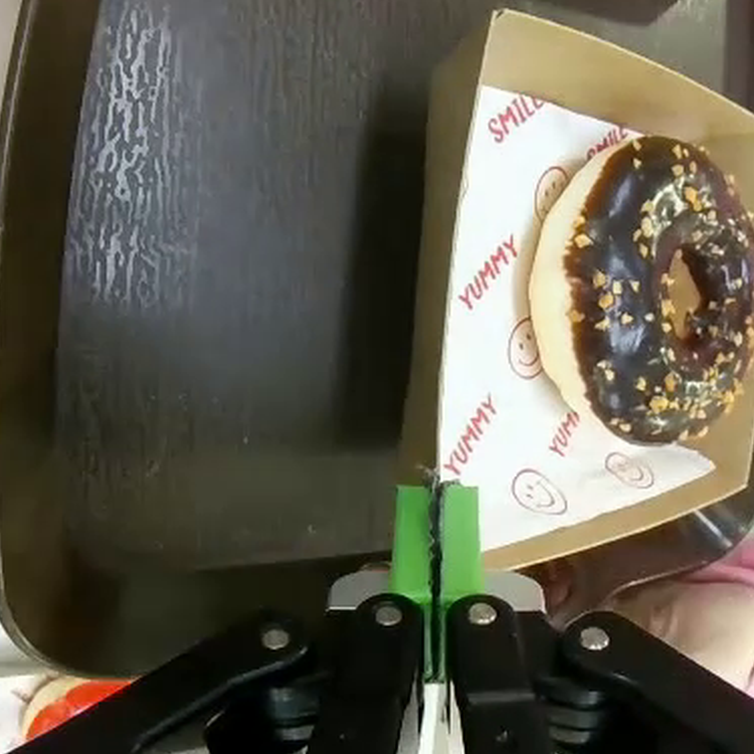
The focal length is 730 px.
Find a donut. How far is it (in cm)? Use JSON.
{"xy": [650, 220], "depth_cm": 18.2}
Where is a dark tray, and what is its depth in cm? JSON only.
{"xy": [248, 3], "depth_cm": 17.1}
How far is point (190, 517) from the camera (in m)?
0.19
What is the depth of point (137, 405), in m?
0.17
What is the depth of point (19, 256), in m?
0.14
